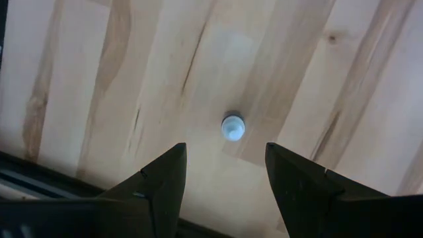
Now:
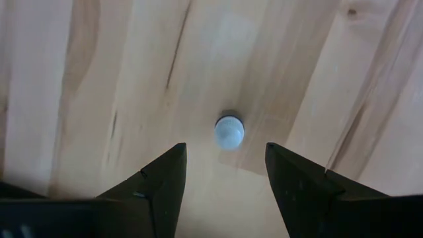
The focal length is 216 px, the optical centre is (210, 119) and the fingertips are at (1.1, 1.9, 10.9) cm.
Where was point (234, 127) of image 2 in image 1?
[237, 125]
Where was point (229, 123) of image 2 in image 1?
[233, 121]
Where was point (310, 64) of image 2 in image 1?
[299, 77]
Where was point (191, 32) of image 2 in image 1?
[205, 45]
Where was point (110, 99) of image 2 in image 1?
[135, 98]
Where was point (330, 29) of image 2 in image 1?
[315, 50]
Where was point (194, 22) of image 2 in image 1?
[208, 38]
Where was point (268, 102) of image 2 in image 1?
[265, 105]
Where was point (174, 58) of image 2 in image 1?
[190, 66]
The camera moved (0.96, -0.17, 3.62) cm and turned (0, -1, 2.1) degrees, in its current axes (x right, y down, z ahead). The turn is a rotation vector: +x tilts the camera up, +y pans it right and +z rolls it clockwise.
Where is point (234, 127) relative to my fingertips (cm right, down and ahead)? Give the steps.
Same point in image 1: (237, 125)
Lens distortion: small
Without the rotation = (237, 125) rotated by (0, 1, -2.1) degrees = (241, 124)
Shift in x = 241 − 234 = 7 px, too small to triangulate
Estimated depth ≈ 12.0 cm
Right of the camera = (x − centre x) × depth ÷ focal length = (234 − 210) × 12.0 ÷ 216 = 1.3 cm
Down from the camera = (y − centre y) × depth ÷ focal length = (127 − 119) × 12.0 ÷ 216 = 0.4 cm
Offset = (right, down, depth) − fingertips = (1.3, 0.4, 12.0) − (1.1, 1.9, 10.9) = (0.2, -1.5, 1.1) cm
If I closed now, would that point be between the fingertips? maybe
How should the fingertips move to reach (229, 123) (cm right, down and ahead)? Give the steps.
Same point in image 1: (233, 121)
Lens distortion: small
Without the rotation = (233, 121) rotated by (0, 1, -2.1) degrees = (237, 120)
Shift in x = 237 − 229 = 8 px, too small to triangulate
Estimated depth ≈ 12.1 cm
Right of the camera = (x − centre x) × depth ÷ focal length = (229 − 210) × 12.1 ÷ 216 = 1.1 cm
Down from the camera = (y − centre y) × depth ÷ focal length = (123 − 119) × 12.1 ÷ 216 = 0.2 cm
Offset = (right, down, depth) − fingertips = (1.1, 0.2, 12.1) − (1.1, 1.9, 10.9) = (0.0, -1.7, 1.2) cm
If I closed now, would that point be between the fingertips? no
